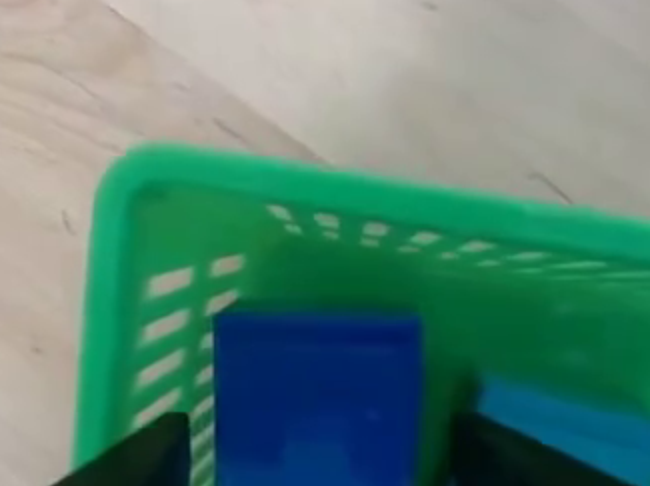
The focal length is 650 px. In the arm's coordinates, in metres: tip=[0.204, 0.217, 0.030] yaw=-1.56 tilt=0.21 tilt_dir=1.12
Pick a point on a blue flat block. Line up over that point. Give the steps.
Blue flat block: pixel (313, 463)
Spot straight below the gripper: (318, 436)
Error right in the picture ≈ -0.001 m
Error up in the picture ≈ -0.005 m
Picture right, in the arm's axes = (cos(yaw), sin(yaw)) = (cos(-1.56), sin(-1.56)) = (0.011, -1.000)
Picture up, in the arm's axes = (-sin(yaw), cos(yaw)) = (1.000, 0.011)
Move = error right * picture right + error up * picture up = -0.001 * (0.011, -1.000) + (-0.005) * (1.000, 0.011) = (-0.005, 0.001) m
Goal = tip + move = (0.204, 0.217) + (-0.005, 0.001) = (0.199, 0.218) m
Distance to move = sqrt((-0.005)^2 + 0.001^2) = 0.005 m
Lined up before moving (within 0.02 m)? 0.005 < 0.02, so yes
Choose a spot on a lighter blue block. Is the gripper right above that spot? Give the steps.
Lighter blue block: pixel (583, 441)
Spot straight below the gripper: (318, 436)
Error right in the picture ≈ 0.047 m
Error up in the picture ≈ -0.005 m
Picture right, in the arm's axes = (cos(yaw), sin(yaw)) = (cos(-1.56), sin(-1.56)) = (0.011, -1.000)
Picture up, in the arm's axes = (-sin(yaw), cos(yaw)) = (1.000, 0.011)
Move = error right * picture right + error up * picture up = 0.047 * (0.011, -1.000) + (-0.005) * (1.000, 0.011) = (-0.004, -0.047) m
Goal = tip + move = (0.204, 0.217) + (-0.004, -0.047) = (0.200, 0.170) m
Distance to move = sqrt((-0.004)^2 + (-0.047)^2) = 0.047 m
Lined up (within 0.02 m)? 0.047 >= 0.02, so no
